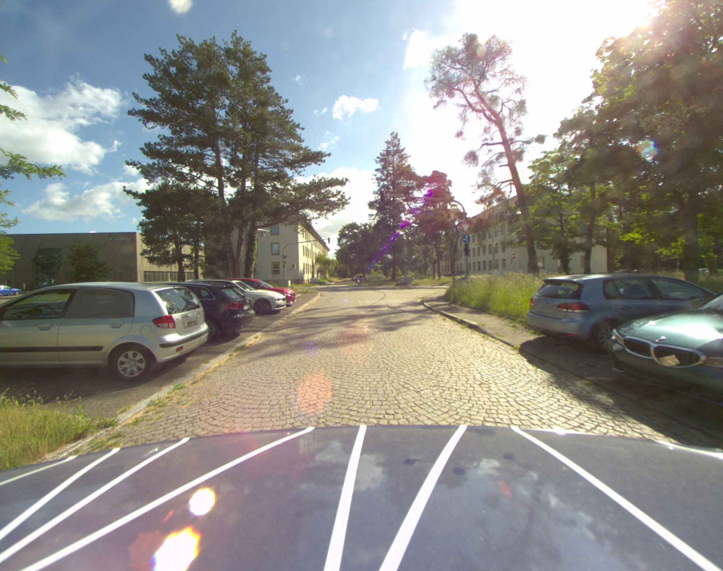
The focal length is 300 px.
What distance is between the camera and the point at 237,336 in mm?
8561

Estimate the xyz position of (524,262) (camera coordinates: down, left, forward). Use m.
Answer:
(-4.30, -30.05, 53.95)

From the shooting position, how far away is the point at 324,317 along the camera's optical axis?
39.8ft

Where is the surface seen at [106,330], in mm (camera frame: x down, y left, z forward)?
(668, 3791, 4448)

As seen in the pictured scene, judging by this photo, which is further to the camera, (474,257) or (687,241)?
(474,257)

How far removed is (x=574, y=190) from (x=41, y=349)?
32.7 meters

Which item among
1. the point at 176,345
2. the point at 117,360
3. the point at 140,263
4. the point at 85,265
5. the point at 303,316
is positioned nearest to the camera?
the point at 117,360

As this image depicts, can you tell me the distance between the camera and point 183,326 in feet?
16.7

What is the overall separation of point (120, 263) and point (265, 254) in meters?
25.5

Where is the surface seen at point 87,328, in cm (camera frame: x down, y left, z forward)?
(64, 407, 445)

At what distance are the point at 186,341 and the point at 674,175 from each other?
12473 millimetres

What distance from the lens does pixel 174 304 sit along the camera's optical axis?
18.7 feet

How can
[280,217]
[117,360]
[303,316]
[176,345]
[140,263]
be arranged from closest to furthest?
[117,360]
[176,345]
[303,316]
[280,217]
[140,263]

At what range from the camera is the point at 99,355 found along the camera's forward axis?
14.4 ft

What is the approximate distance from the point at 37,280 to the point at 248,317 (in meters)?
69.8

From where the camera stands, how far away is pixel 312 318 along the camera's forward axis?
12.0 meters

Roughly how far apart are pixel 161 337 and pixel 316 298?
658 inches

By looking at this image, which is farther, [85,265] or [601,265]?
[601,265]

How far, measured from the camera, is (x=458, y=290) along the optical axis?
1533cm

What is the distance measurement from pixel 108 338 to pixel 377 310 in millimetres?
10205

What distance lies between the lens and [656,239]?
18.6 m

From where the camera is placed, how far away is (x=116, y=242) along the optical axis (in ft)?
172

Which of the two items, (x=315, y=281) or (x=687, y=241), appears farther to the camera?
(x=315, y=281)
